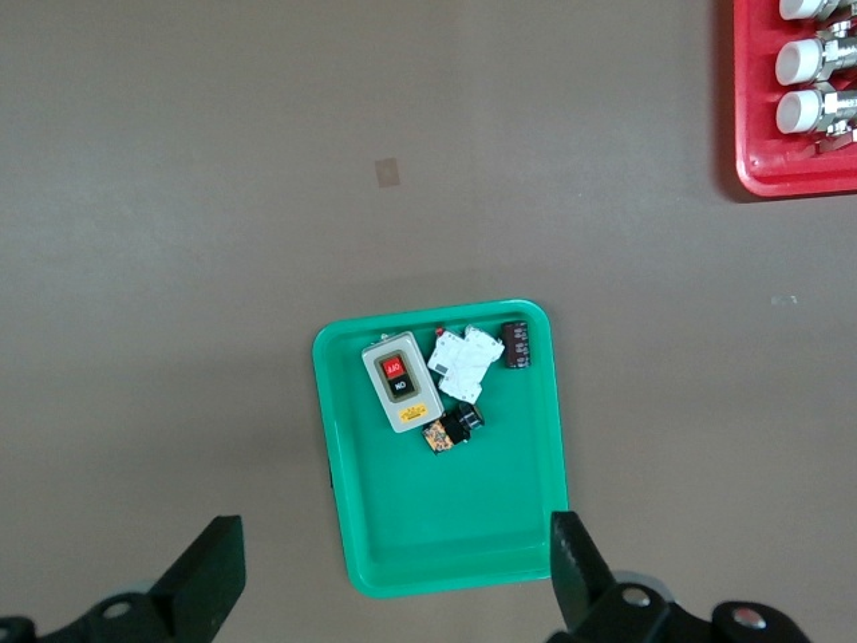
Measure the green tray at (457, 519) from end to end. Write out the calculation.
Physical size ≈ 33.0 cm
Edges: (427, 309), (462, 587)
Size in the image = √((462 - 427)² + (587 - 309)²) = 280 px
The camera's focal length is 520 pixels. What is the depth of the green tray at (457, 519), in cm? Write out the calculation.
Depth = focal length × physical size / size in the image = 520 × 33.0 / 280 = 61.3 cm
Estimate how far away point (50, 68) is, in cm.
55.4
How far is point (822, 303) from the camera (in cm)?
59.5
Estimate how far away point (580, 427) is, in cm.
61.2
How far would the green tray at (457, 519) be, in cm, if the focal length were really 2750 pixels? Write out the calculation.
Depth = focal length × physical size / size in the image = 2750 × 33.0 / 280 = 324.1 cm
